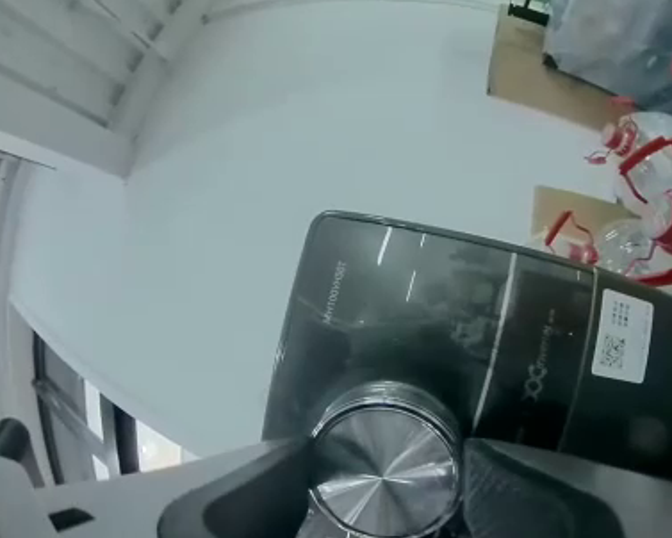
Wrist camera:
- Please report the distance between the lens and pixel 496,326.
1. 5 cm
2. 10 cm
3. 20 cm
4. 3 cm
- 2
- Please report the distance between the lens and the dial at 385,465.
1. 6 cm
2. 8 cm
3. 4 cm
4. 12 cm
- 2
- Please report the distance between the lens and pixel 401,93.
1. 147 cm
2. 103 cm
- 2
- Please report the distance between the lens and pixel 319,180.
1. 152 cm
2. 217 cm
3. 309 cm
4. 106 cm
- 4
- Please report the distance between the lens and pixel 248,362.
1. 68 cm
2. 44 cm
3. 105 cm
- 3
